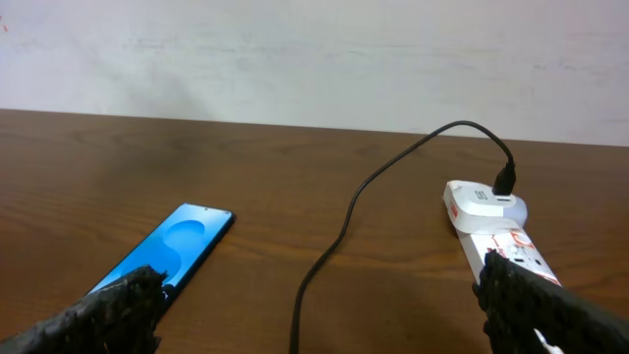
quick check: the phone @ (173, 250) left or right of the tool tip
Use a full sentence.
Compared with the jaws, the phone @ (173, 250) is off to the left.
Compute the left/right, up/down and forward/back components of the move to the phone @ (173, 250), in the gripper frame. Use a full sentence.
The fingertips will meet the phone @ (173, 250) after a gripper-frame move of 14.1 cm to the left, 13.1 cm down and 18.8 cm forward.
